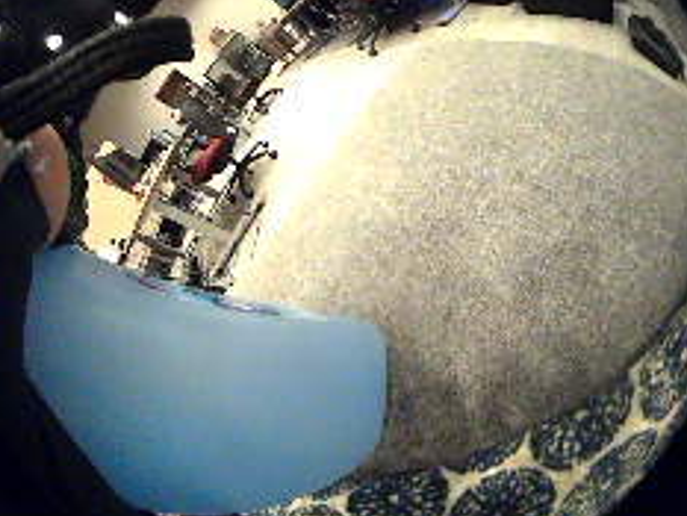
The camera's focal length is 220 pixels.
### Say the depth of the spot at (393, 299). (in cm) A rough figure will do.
10 centimeters.

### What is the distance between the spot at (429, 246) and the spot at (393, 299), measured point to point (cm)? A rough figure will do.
3 centimeters.

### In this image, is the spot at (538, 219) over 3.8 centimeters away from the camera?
Yes.

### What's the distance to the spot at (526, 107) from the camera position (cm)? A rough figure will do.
8 centimeters.

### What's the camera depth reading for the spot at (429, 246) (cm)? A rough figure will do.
10 centimeters.

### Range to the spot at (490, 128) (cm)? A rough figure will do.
9 centimeters.

